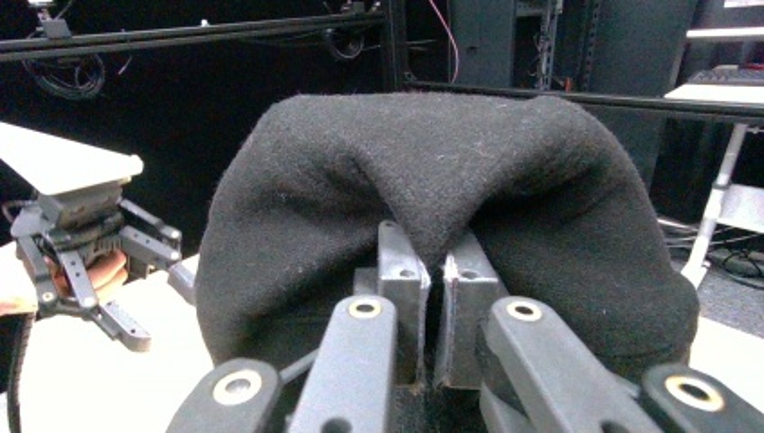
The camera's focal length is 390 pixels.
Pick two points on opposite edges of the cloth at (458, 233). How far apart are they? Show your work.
Physical span ≈ 12.3 cm
Opposite edges: (207, 226), (661, 240)
Apparent span = √((661 − 207)² + (240 − 226)²) = 454 px
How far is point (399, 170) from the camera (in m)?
0.088
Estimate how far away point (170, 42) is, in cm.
101.9
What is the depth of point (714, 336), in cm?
41.6
